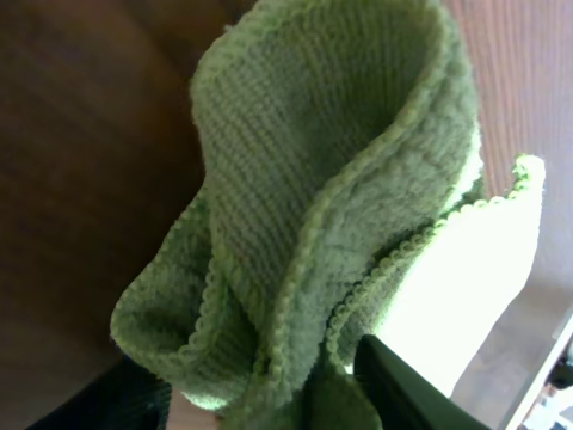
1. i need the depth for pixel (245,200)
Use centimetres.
Roughly 6.8 centimetres
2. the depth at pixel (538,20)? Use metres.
Roughly 0.173 metres
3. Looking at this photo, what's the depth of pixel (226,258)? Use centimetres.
Roughly 6.9 centimetres
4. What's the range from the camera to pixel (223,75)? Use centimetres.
Roughly 6.5 centimetres
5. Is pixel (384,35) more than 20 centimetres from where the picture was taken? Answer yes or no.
No
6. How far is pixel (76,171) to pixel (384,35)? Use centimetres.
Roughly 5.9 centimetres
